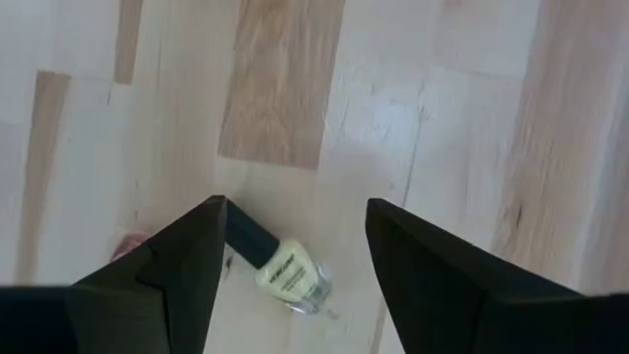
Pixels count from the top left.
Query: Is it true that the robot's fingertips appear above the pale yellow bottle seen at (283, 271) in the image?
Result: yes
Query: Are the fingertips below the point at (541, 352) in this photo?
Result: no
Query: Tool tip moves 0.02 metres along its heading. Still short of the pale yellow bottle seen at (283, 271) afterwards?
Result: yes
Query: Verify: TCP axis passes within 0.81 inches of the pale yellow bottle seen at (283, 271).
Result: no
